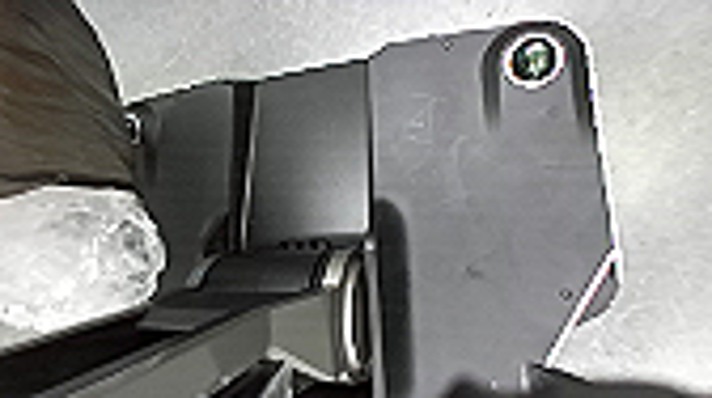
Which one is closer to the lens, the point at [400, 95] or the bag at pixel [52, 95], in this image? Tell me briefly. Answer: The bag at pixel [52, 95] sits closer.
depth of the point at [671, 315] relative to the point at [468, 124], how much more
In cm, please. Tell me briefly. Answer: My estimate is 16.8 cm.
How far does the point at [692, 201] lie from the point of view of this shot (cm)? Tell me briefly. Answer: Roughly 56.8 cm.
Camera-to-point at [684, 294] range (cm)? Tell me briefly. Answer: It's about 56.1 cm away.
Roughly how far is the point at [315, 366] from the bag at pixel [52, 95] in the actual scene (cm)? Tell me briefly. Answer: About 27.9 cm, straight-line.
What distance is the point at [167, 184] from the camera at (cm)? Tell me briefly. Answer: I'd say 50.9 cm.
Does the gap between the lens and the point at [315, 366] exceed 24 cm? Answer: yes
